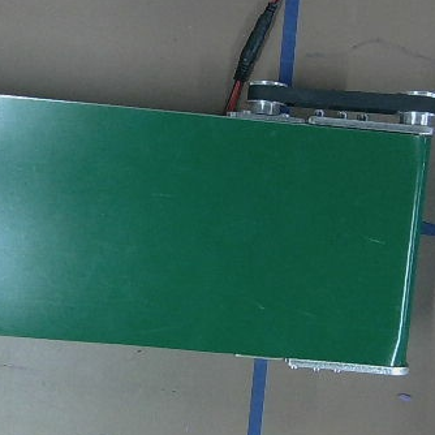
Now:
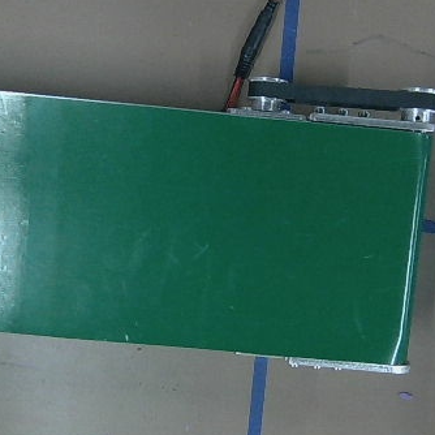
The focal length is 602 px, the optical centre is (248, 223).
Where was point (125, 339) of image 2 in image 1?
[123, 341]
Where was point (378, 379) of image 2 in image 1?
[377, 381]
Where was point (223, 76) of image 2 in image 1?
[222, 79]
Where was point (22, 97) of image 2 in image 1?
[22, 100]
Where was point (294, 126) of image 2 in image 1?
[293, 130]
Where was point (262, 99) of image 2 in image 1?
[261, 103]
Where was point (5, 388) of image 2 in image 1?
[6, 390]
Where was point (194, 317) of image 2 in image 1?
[194, 319]
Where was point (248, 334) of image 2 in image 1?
[247, 336]
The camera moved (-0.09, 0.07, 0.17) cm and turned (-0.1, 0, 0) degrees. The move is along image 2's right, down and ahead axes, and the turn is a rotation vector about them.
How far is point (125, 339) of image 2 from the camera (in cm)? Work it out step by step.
Match in image 1: (123, 341)
Lens distortion: small
With the camera's turn undone = (123, 341) rotated by (0.1, 0, 0) degrees = (123, 340)
Shift in x = 123 − 125 = -2 px, too small to triangulate
Depth ≈ 39.0 cm
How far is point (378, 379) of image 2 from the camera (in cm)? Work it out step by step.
Match in image 1: (377, 381)
Lens distortion: small
With the camera's turn undone = (377, 381) rotated by (0.1, 0, 0) degrees = (377, 380)
Shift in x = 377 − 378 = -1 px, too small to triangulate
Depth ≈ 46.2 cm
